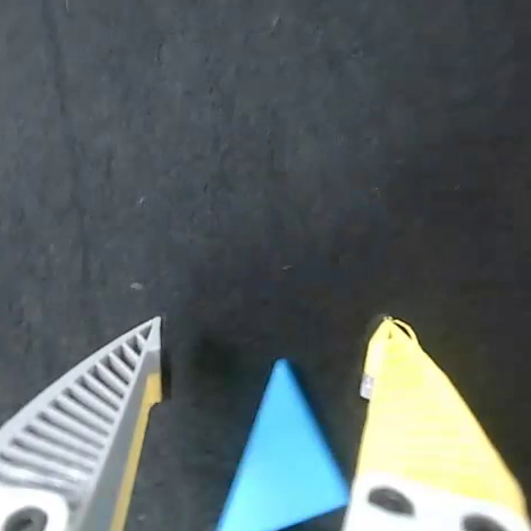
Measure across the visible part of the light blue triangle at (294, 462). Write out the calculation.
True size ≈ 2.4 cm
Opposite edges: (245, 445), (345, 480)
Size in the image = √((345 - 245)² + (480 - 445)²) = 106 px
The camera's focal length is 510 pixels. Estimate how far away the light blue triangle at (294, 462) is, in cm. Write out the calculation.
Depth = focal length × true size / size in the image = 510 × 2.4 / 106 = 11.5 cm
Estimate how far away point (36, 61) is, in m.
0.14
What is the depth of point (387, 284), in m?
0.12
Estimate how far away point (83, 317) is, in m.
0.13
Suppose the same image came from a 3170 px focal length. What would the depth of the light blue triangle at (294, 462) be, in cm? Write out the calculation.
Depth = focal length × true size / size in the image = 3170 × 2.4 / 106 = 71.8 cm
